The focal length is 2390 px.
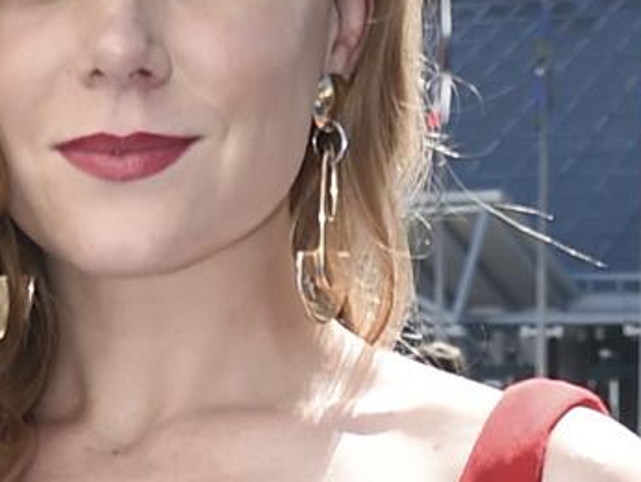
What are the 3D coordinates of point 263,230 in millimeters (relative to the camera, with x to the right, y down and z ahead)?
(-53, -10, 2262)

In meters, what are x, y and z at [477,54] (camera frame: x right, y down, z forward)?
(4.78, -5.68, 73.02)

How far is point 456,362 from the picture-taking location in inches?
308

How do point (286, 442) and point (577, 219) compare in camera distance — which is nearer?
point (286, 442)

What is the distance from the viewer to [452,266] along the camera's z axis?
69319 millimetres

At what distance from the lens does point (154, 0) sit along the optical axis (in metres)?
2.08

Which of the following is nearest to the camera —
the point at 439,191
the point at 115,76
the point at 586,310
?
the point at 115,76

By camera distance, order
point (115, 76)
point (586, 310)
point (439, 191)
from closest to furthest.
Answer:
point (115, 76) → point (439, 191) → point (586, 310)

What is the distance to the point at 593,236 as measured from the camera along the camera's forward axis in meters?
69.4

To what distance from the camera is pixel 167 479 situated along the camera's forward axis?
2.15m

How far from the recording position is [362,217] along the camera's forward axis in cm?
234

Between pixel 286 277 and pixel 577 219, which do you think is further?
pixel 577 219

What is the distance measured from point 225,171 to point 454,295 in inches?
2662

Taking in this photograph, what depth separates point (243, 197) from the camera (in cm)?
214

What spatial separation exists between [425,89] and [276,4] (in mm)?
328

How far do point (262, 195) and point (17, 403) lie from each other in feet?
1.07

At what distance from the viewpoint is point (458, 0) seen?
77131 mm

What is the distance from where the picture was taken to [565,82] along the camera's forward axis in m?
73.4

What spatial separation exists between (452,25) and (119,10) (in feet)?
244

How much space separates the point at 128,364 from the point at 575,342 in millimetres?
68527

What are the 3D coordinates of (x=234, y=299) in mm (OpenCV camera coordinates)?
(-80, 54, 2230)

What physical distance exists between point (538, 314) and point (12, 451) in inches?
2431

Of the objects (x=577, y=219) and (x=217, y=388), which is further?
(x=577, y=219)
